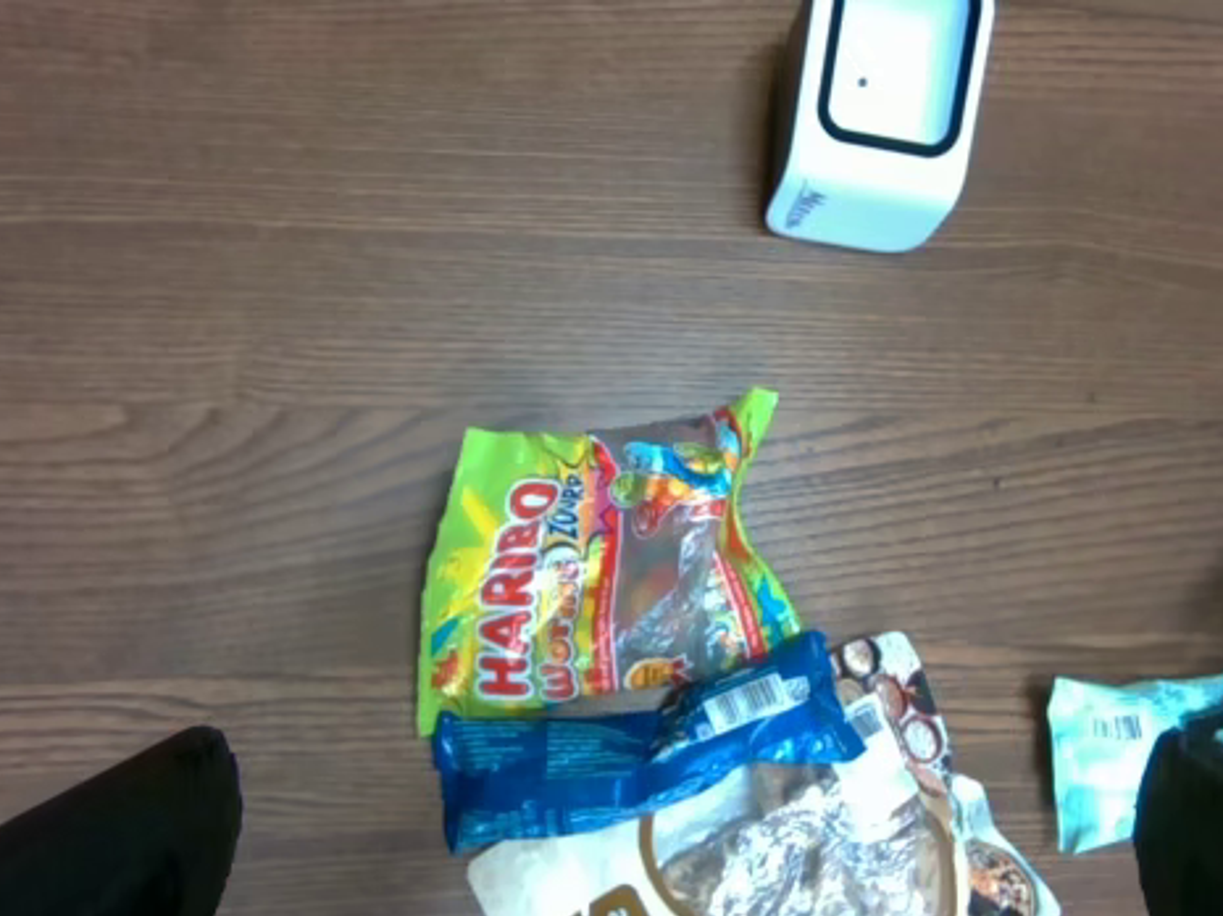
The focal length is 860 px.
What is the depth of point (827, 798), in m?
0.38
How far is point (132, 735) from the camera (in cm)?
36.6
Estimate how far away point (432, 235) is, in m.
0.42
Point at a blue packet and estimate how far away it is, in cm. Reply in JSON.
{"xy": [543, 775], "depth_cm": 36.2}
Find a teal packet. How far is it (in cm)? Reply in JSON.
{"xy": [1108, 722], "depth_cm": 43.2}
